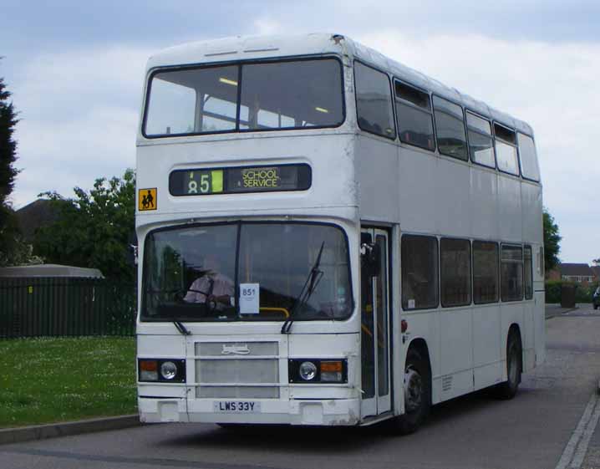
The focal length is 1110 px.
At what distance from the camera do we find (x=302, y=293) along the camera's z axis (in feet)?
37.2

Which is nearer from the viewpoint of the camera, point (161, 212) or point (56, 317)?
point (161, 212)

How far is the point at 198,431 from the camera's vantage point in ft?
45.6

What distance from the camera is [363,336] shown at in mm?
11820

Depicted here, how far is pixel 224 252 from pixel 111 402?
436 centimetres

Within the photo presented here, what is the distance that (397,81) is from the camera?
1339 cm

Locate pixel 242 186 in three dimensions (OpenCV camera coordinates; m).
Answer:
(-0.61, -0.51, 11.84)

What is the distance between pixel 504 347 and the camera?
17391 mm

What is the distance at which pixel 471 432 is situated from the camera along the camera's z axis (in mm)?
13734

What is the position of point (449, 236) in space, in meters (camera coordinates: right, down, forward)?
(1.97, 0.02, 14.69)

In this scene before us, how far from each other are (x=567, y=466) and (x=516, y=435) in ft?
8.60

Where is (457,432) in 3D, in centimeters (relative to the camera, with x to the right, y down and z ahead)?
(194, 244, 1373)

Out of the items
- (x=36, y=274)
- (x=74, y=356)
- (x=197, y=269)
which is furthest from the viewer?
(x=36, y=274)

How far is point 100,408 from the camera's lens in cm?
1459

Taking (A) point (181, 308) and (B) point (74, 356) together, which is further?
(B) point (74, 356)

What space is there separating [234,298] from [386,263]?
6.78 ft

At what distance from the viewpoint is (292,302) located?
37.3ft

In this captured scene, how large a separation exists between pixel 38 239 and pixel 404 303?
48.6 metres

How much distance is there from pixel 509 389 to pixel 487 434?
438cm

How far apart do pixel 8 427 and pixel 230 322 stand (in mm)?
3144

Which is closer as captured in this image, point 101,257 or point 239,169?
point 239,169

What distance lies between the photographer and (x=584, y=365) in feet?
82.9

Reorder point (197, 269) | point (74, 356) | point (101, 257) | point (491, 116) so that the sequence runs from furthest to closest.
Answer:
point (101, 257) > point (74, 356) > point (491, 116) > point (197, 269)
